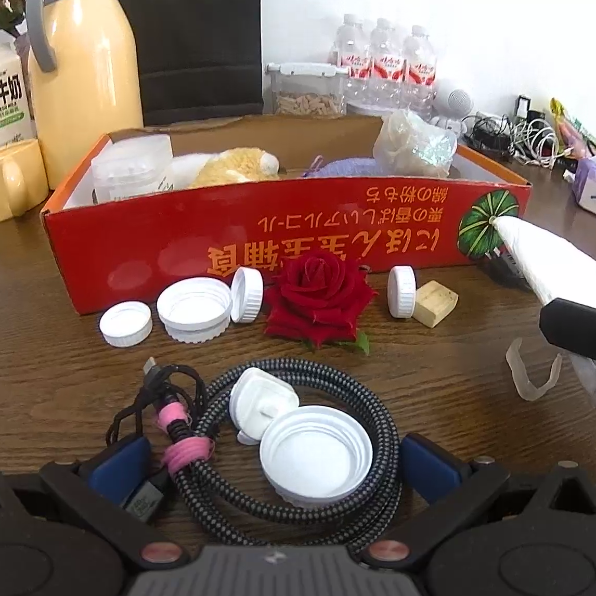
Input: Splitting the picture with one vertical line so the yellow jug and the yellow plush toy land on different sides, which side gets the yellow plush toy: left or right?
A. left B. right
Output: B.
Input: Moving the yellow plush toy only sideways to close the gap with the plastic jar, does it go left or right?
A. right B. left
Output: B.
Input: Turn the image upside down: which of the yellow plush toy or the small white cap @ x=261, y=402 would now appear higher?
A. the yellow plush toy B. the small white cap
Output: B.
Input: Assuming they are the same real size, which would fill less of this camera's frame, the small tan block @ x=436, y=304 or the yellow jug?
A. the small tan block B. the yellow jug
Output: B.
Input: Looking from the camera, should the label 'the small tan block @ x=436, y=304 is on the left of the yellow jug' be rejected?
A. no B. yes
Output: B.
